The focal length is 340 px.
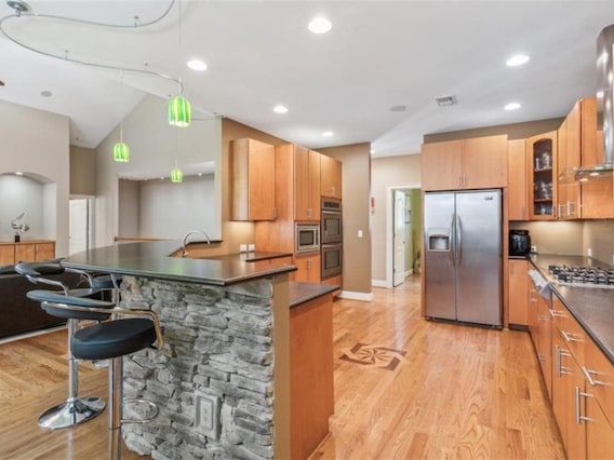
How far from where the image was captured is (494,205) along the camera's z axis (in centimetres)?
418

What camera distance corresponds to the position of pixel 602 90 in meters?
2.34

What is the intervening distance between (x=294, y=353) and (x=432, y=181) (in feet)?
11.6

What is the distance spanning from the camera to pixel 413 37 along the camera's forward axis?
2.60 m

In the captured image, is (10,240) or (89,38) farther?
(10,240)

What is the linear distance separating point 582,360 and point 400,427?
3.94 ft

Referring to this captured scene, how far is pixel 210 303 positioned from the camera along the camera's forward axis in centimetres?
170

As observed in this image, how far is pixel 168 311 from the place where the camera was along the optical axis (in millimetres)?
1900

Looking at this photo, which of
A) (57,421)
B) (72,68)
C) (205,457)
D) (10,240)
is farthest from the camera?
(10,240)

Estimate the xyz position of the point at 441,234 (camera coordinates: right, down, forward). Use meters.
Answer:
(1.79, 0.07, 4.47)

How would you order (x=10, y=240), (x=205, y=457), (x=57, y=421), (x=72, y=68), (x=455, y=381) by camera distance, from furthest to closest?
(x=10, y=240) → (x=72, y=68) → (x=455, y=381) → (x=57, y=421) → (x=205, y=457)

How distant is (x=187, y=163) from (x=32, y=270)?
4.69 metres

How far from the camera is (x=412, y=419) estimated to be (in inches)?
90.2

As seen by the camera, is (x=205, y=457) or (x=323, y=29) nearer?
(x=205, y=457)

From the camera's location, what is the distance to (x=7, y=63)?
5.76 m

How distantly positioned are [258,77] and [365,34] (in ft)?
3.92

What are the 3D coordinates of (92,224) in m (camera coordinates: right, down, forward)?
(-5.36, -0.15, 8.39)

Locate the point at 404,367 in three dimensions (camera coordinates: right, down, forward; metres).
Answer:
(0.91, 1.28, 3.11)

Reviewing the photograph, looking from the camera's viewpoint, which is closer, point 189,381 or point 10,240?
point 189,381

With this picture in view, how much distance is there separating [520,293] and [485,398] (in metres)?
2.07

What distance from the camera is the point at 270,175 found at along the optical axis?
16.2 ft

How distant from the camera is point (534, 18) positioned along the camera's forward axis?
7.74 ft

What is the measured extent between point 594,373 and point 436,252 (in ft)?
10.8
